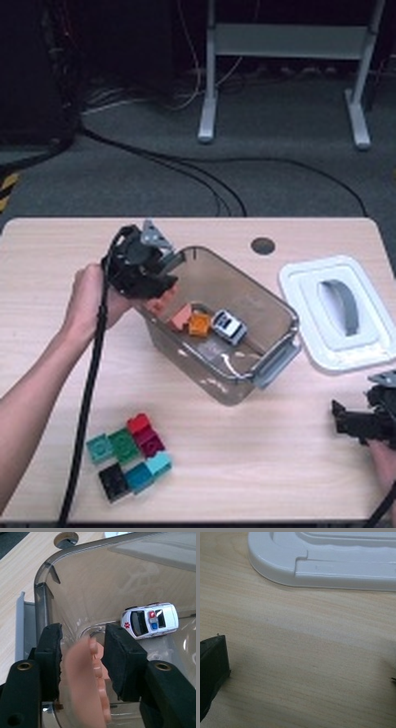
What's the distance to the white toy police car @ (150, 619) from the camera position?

21.9 cm.

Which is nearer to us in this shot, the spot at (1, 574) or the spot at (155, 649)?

The spot at (155, 649).

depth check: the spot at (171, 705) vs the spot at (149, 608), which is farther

The spot at (149, 608).

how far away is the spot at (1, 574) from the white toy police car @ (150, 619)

27.7 cm.

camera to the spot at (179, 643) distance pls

25.4 cm.

